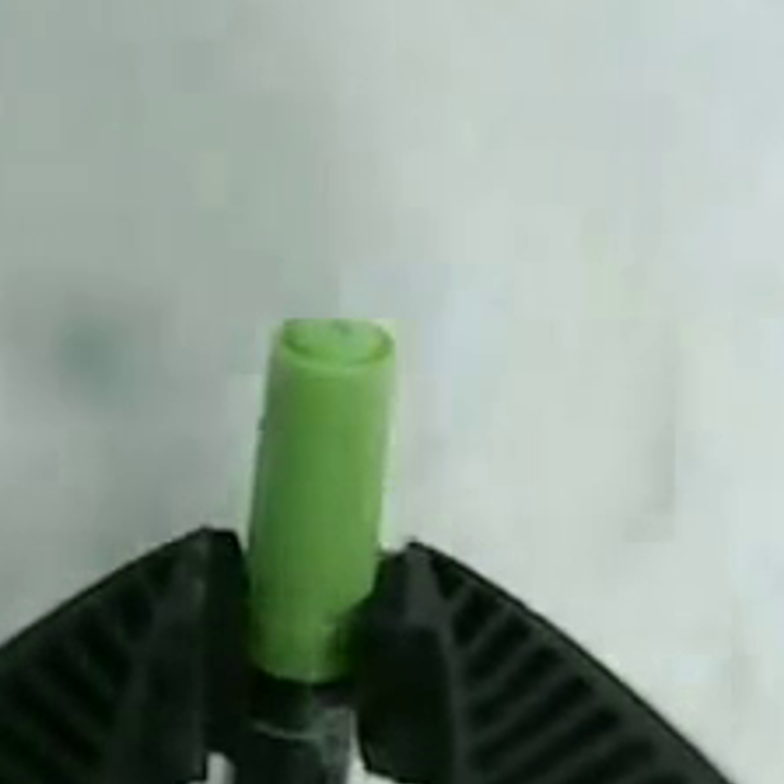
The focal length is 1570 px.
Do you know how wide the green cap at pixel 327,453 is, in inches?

Probably around 0.4 inches.

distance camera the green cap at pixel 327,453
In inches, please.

5.0 inches, roughly.

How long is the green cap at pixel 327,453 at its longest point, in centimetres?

It's about 3.0 centimetres long.

